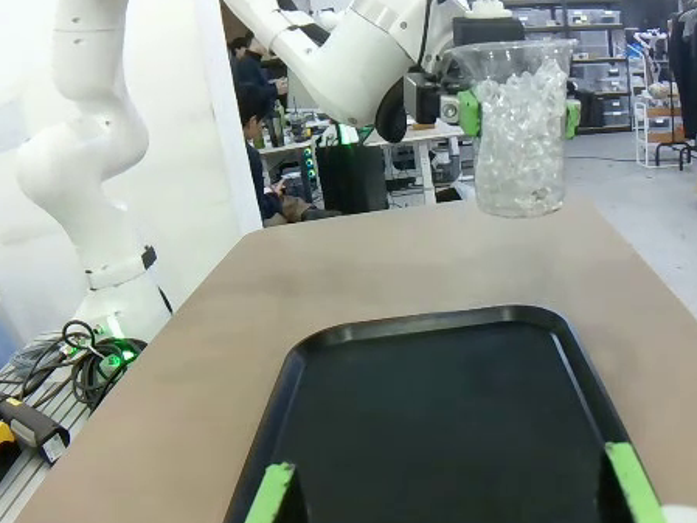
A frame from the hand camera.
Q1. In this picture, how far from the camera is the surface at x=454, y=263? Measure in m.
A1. 0.68 metres

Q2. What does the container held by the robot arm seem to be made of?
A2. Clear plastic or glass

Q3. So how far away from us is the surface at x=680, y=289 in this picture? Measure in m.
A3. 2.30 metres

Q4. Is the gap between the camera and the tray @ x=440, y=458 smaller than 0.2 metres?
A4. no

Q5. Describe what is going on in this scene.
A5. A white robot arm holds a clear container of transparent pieces above a brown table, while green-tipped gripper fingers show at the bottom edge by a black tray. Behind the table is a workspace with people, desks, shelves and equipment. Coiled cables lie near the base of the robot arm on the left.

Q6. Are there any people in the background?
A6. Yes, there are people in the background on the left, near a cluttered desk.

